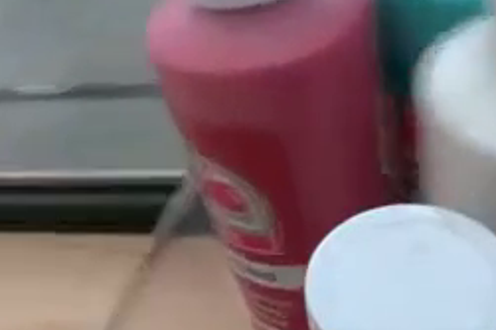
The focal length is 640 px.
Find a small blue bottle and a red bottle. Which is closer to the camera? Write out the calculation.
Small blue bottle: pixel (412, 277), depth ≈ 8.2 cm
Red bottle: pixel (263, 24), depth ≈ 12.5 cm
Depths: 8.2 < 12.5
Closer to the camera: small blue bottle
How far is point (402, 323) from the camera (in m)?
0.078
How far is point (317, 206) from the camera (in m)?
0.150
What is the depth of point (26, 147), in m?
1.902
